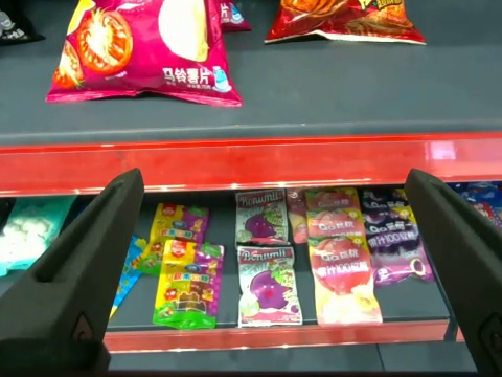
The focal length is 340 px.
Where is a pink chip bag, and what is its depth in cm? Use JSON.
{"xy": [141, 47], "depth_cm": 26.2}
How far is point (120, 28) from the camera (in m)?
0.26
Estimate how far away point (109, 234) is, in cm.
9.5
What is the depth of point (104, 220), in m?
0.10
